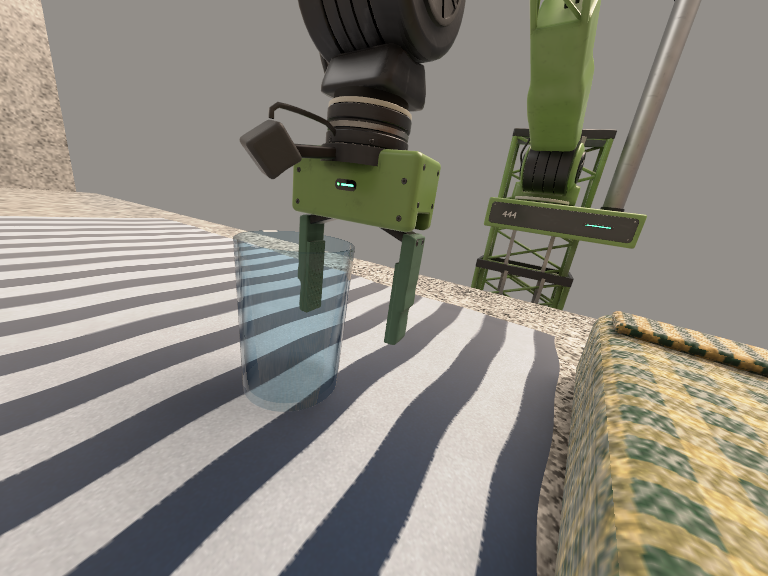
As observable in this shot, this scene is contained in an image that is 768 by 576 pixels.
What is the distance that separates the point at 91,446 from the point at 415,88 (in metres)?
0.345

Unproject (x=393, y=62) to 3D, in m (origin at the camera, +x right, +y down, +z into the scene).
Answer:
(0.006, -0.141, 0.177)

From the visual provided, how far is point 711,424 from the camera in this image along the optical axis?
161 millimetres

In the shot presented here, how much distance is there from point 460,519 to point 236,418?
19.2cm

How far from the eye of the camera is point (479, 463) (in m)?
0.235

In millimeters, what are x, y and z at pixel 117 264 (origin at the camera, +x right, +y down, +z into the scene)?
(-536, -47, 571)

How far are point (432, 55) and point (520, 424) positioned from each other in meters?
0.325

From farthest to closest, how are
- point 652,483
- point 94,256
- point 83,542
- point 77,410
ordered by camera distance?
1. point 94,256
2. point 77,410
3. point 83,542
4. point 652,483

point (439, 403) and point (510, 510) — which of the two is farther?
point (439, 403)

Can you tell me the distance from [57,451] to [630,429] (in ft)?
1.194

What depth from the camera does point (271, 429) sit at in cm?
24.0

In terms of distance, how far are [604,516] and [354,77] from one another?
0.267 m

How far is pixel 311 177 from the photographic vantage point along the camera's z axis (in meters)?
0.224

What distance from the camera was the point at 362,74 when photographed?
0.604 feet

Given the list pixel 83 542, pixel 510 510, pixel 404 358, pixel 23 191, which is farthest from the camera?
pixel 23 191

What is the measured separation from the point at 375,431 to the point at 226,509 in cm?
11.8

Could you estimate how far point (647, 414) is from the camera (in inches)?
6.36

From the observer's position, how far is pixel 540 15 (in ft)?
1.733

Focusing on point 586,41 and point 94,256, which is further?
point 94,256

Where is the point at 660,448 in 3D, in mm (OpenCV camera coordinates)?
(134, 78, 137)

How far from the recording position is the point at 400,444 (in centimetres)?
24.3

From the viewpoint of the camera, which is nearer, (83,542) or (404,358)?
(83,542)

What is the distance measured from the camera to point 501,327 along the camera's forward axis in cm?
52.3
